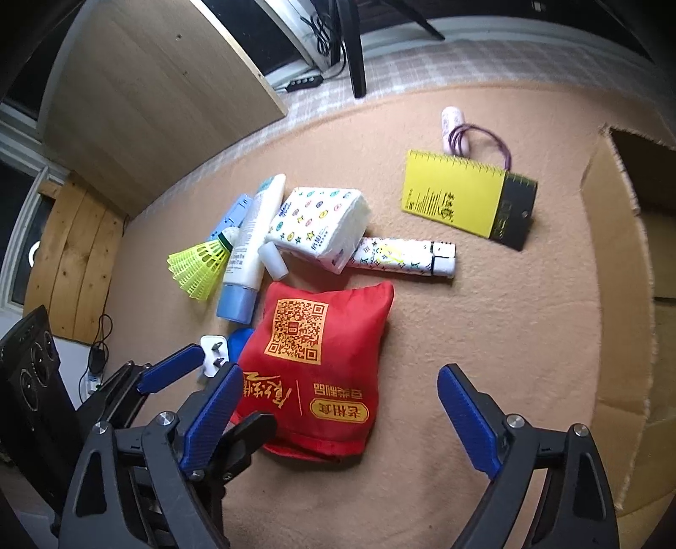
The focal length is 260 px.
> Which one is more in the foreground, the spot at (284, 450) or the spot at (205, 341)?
The spot at (284, 450).
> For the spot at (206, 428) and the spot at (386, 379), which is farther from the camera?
The spot at (386, 379).
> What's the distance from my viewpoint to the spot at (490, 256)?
Approx. 14.7 cm.
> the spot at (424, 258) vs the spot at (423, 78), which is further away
The spot at (423, 78).
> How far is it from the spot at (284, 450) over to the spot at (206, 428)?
Approx. 9.7 cm.
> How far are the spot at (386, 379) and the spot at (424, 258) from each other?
Approx. 8.1 cm.
